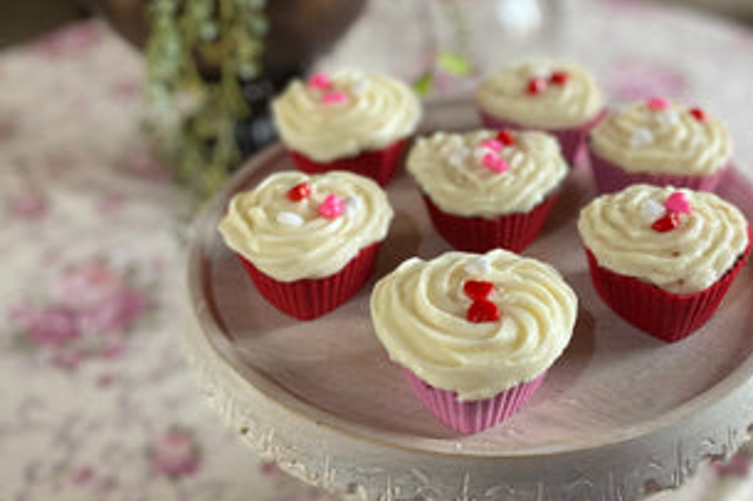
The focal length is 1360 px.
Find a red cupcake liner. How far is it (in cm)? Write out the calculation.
Location: (662, 302)
Opposite edges: (596, 289), (719, 302)
Span in the image = √((719 − 596)² + (302 − 289)²) = 124 px
Real span ≈ 5.4 cm
Distance from the camera = focal length × real span ÷ span in the image = 1360 × 5.4 ÷ 124 = 59.2 cm
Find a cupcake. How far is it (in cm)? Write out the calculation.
Location: (475, 331)
Opposite edges: (376, 331), (571, 331)
Span in the image = 571 − 376 = 195 px
Real span ≈ 8.0 cm
Distance from the camera = focal length × real span ÷ span in the image = 1360 × 8.0 ÷ 195 = 55.8 cm
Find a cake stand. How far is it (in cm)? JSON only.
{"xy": [527, 457], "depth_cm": 52.9}
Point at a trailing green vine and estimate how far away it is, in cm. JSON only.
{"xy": [206, 13], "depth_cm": 71.5}
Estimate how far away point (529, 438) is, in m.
0.544
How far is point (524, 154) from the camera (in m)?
0.647
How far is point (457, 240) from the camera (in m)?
0.642
